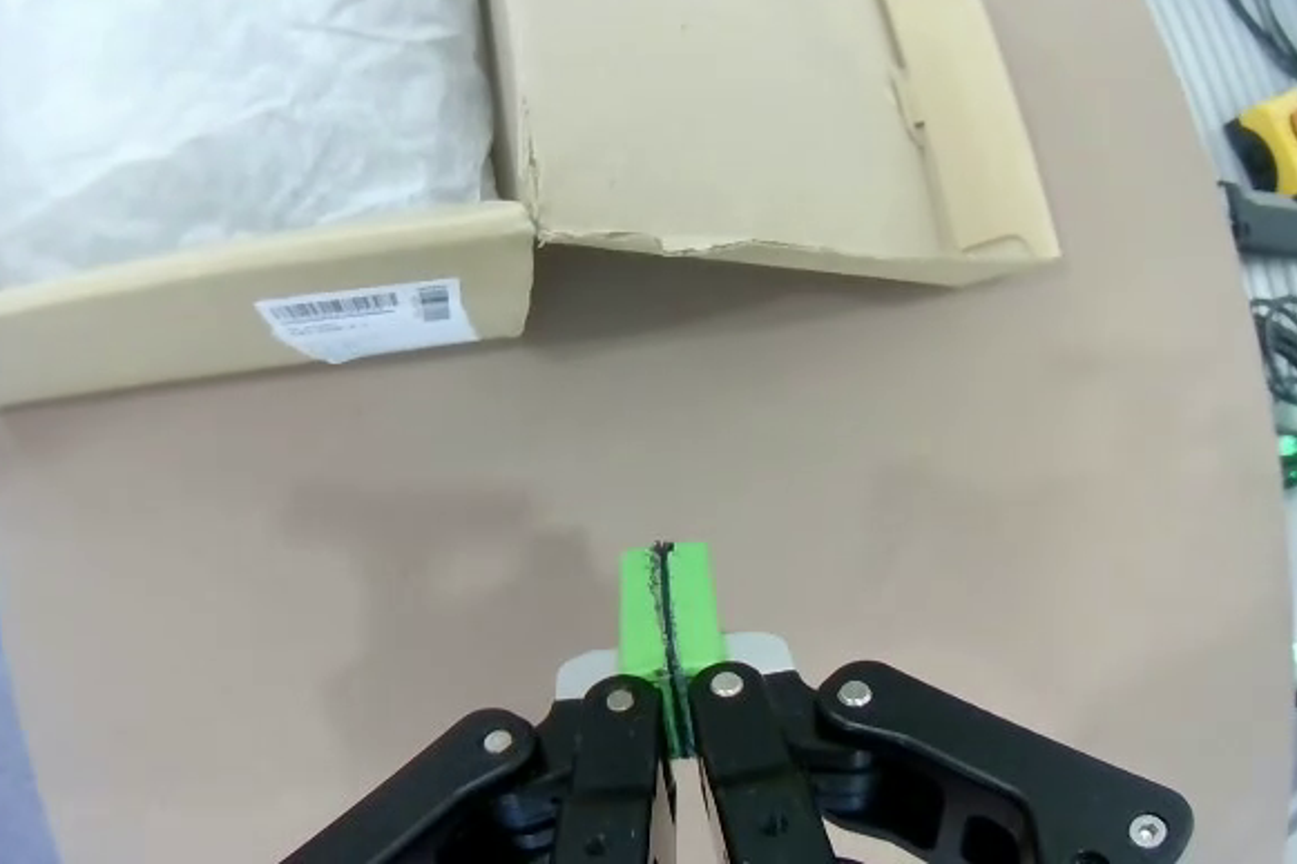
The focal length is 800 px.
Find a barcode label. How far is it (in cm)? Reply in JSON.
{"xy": [360, 315], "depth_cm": 19.8}
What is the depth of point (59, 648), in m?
0.234
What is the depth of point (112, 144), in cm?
18.5
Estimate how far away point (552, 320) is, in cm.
28.5
